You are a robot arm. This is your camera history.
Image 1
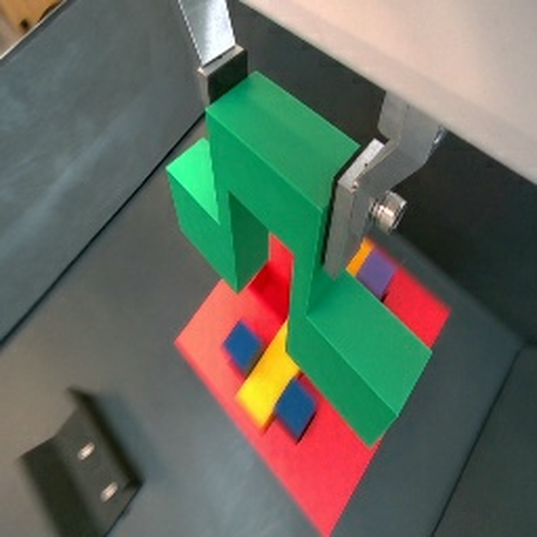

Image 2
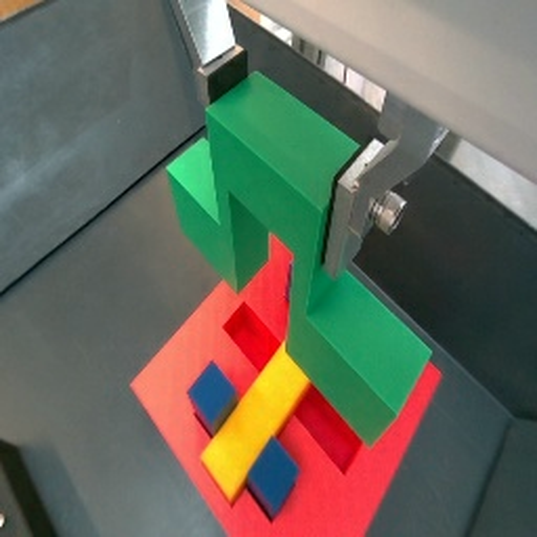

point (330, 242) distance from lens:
4.9 inches
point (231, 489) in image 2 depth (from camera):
10.7 inches
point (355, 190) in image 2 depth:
4.1 inches
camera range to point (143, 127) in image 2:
20.0 inches
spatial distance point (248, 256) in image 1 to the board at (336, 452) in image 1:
8.8 inches
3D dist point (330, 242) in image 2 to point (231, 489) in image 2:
8.4 inches
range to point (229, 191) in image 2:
6.2 inches
